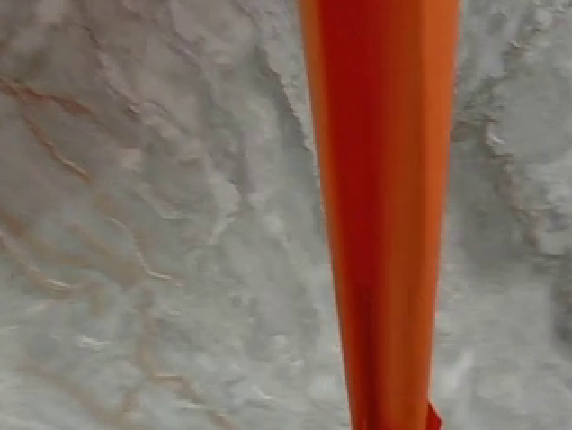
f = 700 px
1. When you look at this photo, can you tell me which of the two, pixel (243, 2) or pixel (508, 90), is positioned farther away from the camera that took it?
pixel (508, 90)
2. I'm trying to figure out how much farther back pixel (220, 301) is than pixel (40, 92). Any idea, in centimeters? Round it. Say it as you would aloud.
four centimetres
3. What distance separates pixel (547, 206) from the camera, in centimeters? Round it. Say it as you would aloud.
twenty-nine centimetres
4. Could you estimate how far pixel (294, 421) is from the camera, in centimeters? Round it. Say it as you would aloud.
twenty-two centimetres
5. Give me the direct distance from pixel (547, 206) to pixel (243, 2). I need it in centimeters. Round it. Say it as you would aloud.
seventeen centimetres
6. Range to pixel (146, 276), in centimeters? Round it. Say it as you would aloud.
eighteen centimetres
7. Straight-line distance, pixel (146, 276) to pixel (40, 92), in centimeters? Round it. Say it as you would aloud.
five centimetres
